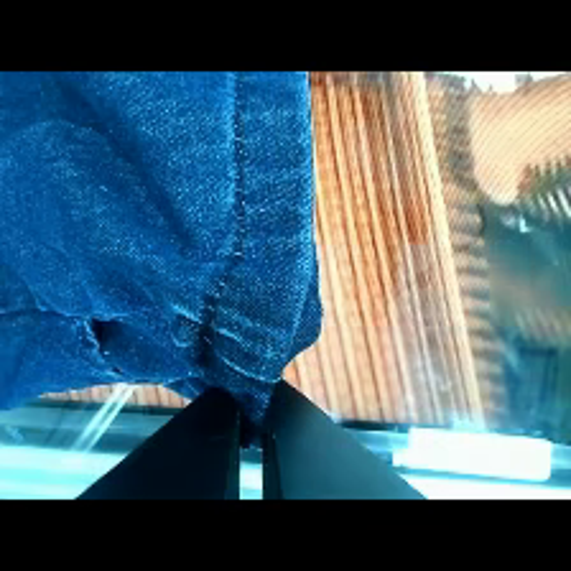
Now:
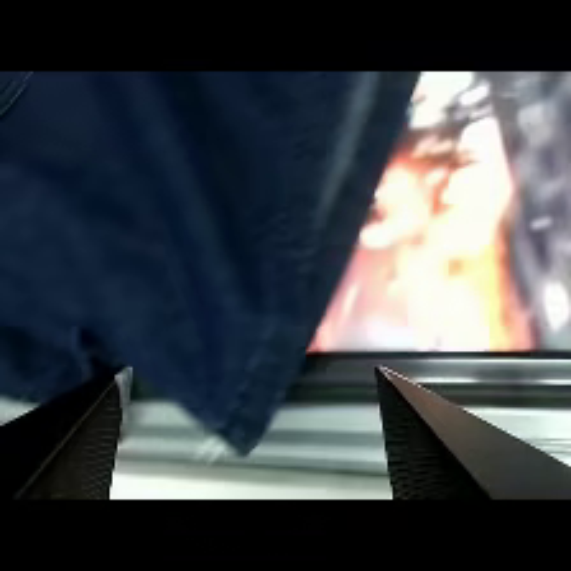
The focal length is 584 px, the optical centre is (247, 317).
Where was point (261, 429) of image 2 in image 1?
on the gripper
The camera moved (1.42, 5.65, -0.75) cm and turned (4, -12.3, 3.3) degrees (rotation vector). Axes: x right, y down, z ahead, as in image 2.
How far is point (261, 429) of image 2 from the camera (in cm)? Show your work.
In image 1: it moves with the camera, so can't triangulate
Estimated depth ≈ 17.6 cm
